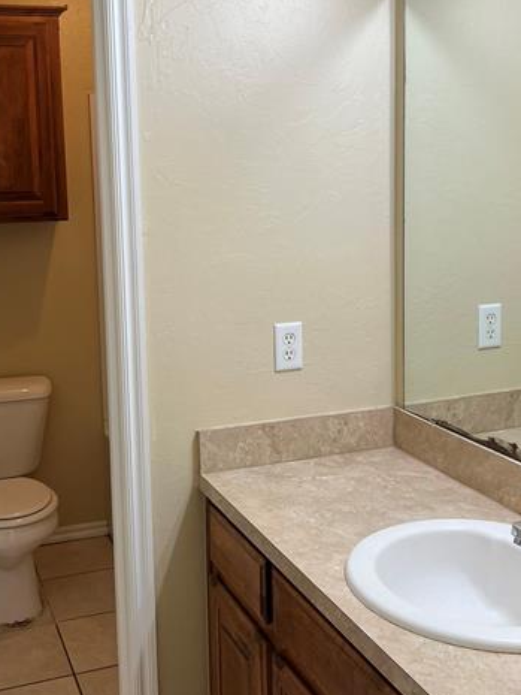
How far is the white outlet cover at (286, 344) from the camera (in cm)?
224.0
